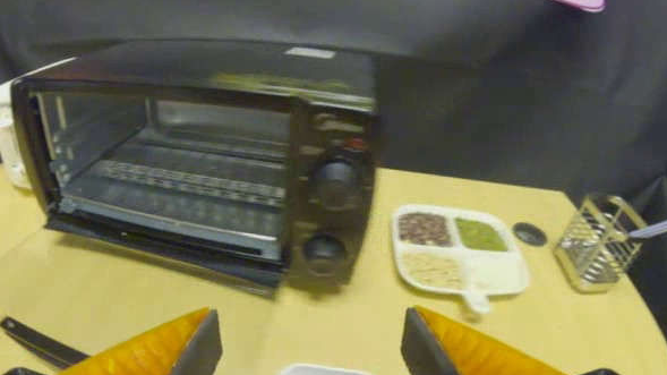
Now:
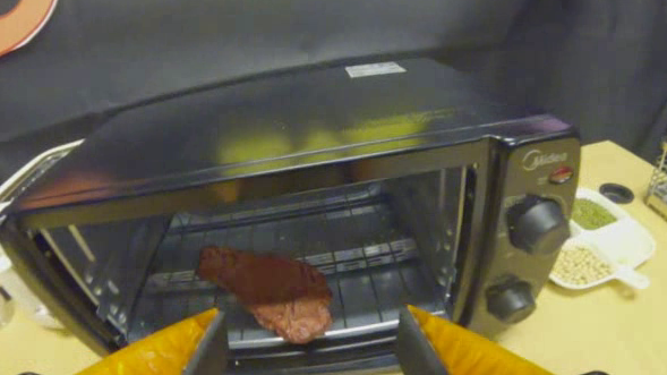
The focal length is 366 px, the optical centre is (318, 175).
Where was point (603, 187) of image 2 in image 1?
[519, 225]
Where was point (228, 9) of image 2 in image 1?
out of view
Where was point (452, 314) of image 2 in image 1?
[274, 245]
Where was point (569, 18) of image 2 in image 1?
[562, 61]
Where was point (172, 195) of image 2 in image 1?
[108, 92]
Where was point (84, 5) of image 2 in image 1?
out of view
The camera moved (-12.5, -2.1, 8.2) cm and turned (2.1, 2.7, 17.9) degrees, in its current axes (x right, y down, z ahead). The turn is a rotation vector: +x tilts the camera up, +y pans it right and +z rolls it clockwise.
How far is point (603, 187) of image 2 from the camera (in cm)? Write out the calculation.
In image 1: (519, 225)
Lens distortion: too large to triangulate
Estimated depth ~ 38.9 cm
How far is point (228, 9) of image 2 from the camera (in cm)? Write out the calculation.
In image 1: out of view, so can't triangulate
Estimated depth ~ 45.1 cm
